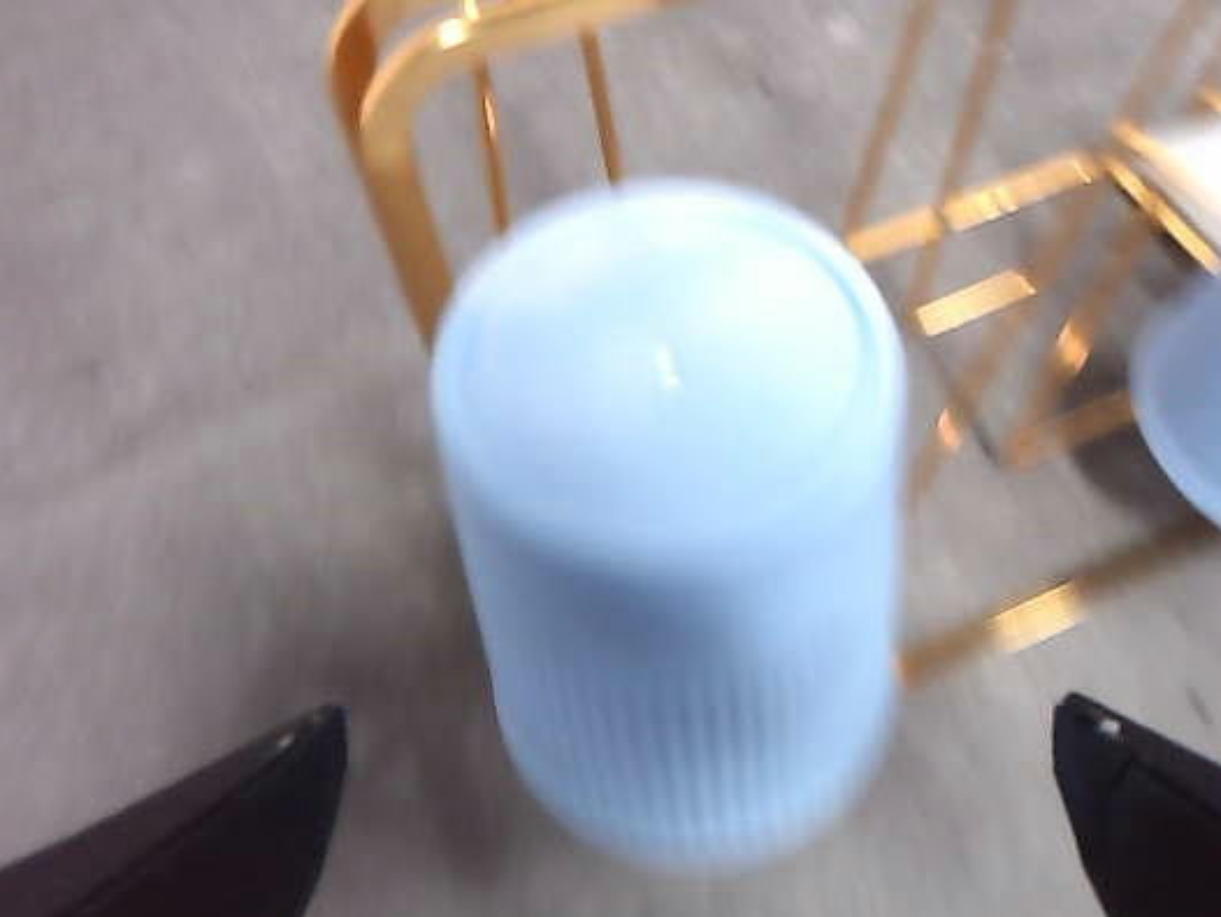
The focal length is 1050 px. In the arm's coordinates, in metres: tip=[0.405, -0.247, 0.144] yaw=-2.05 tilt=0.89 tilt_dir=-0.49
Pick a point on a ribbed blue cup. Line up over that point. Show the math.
Ribbed blue cup: at (672, 381)
Spot straight below the gripper: (700, 818)
Gap right in the picture ≈ -0.004 m
Gap up in the picture ≈ 0.038 m
Picture right, in the arm's axes = (cos(yaw), sin(yaw)) = (cos(-2.05), sin(-2.05)) = (-0.461, -0.887)
Picture up, in the arm's axes = (-sin(yaw), cos(yaw)) = (0.887, -0.461)
Move = gap right · picture right + gap up · picture up = -0.004 · (-0.461, -0.887) + 0.038 · (0.887, -0.461) = (0.036, -0.014) m
Target = tip + move = (0.405, -0.247) + (0.036, -0.014) = (0.441, -0.261) m
Length of the move = √(0.036² + (-0.014)²) = 0.039 m
Lined up to begin with (within 0.02 m)? 0.039 ≥ 0.02, so no
